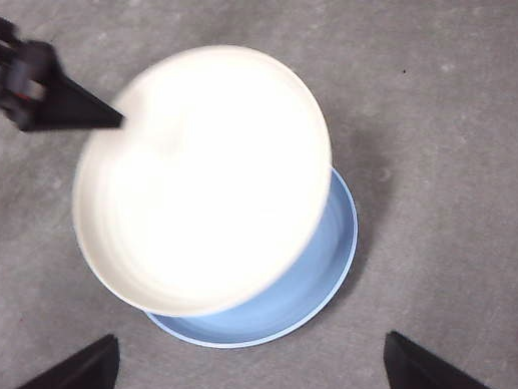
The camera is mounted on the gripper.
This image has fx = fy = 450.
Query: Does the extended centerline of the gripper come within 3 cm of the white plate at (199, 200)? (yes/no)
Result: No
Query: Would you need to slide right to line up with the blue plate at (309, 285)? (yes/no)
Result: Yes
Query: Along the approach direction, how far is the white plate at (199, 200) past the fingertips? Round it.
Result: 23 cm
Query: What's the along-axis gap between the gripper tips and the blue plate at (309, 285)? Round it.
Result: 22 cm
